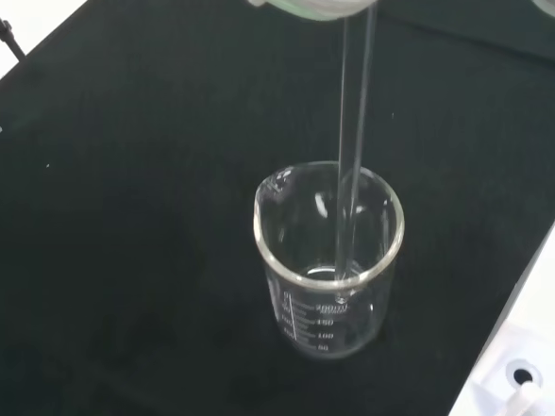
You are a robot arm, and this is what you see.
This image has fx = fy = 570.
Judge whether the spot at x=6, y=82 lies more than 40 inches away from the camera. no
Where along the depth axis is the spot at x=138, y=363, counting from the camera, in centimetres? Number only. 32.8
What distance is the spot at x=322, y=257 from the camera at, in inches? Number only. 13.3
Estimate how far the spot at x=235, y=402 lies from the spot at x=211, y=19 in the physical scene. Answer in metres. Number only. 0.328
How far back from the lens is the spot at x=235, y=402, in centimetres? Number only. 31.2
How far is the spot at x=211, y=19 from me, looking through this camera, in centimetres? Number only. 49.9
